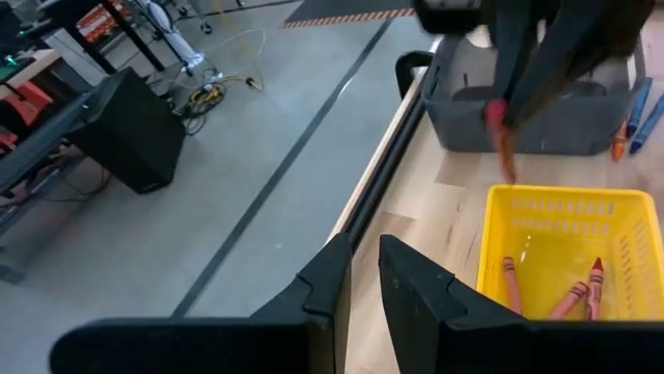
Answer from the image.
horizontal and vertical end effector correction for the red crayon near <596, 279> (inches): right by 8.0, down by 4.2
the orange crayon near <561, 311> target offset from the fingertips (inches): right by 6.7, down by 5.0, forward by 4.8
the yellow bin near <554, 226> lateral position vs fingertips (inches): right by 7.5
